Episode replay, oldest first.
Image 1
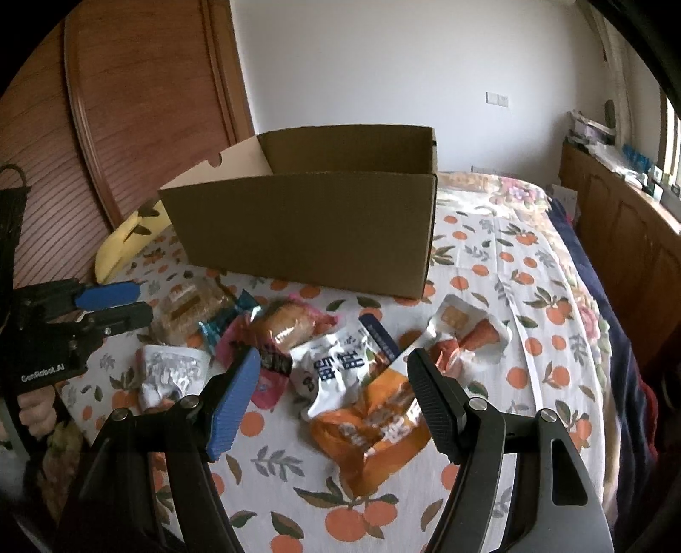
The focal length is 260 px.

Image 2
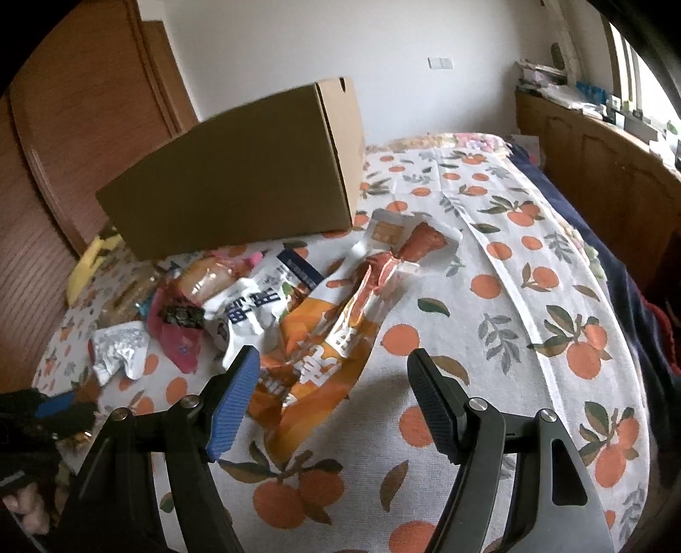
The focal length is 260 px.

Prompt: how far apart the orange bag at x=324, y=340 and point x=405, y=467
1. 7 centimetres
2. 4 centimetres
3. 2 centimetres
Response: 1. 7 centimetres

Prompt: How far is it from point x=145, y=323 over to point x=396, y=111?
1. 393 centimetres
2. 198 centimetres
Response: 2. 198 centimetres

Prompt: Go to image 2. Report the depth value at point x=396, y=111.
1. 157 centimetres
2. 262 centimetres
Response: 1. 157 centimetres

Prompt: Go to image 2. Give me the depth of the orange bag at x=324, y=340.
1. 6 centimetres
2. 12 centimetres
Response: 2. 12 centimetres

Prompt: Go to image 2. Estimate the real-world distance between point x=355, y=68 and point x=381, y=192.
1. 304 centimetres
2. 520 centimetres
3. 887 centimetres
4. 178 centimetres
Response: 4. 178 centimetres

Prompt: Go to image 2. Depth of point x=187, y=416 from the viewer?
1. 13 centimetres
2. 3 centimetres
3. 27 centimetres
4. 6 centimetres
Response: 4. 6 centimetres

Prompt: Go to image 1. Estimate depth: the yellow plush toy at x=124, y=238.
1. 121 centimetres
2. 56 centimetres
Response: 2. 56 centimetres

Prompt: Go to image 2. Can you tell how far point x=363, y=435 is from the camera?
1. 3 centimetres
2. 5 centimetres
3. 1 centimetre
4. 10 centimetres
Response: 4. 10 centimetres

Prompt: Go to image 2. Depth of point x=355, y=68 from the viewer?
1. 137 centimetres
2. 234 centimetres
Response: 1. 137 centimetres

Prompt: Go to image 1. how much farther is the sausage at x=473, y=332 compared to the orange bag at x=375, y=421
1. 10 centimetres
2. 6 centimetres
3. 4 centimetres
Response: 3. 4 centimetres

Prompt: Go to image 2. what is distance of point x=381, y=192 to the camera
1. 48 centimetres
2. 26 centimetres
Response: 2. 26 centimetres

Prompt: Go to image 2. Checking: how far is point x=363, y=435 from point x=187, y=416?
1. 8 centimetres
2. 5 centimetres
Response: 1. 8 centimetres

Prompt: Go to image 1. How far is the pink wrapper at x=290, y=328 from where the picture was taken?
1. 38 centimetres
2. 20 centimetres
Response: 2. 20 centimetres

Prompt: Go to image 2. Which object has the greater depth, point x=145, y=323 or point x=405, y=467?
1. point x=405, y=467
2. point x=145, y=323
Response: 2. point x=145, y=323

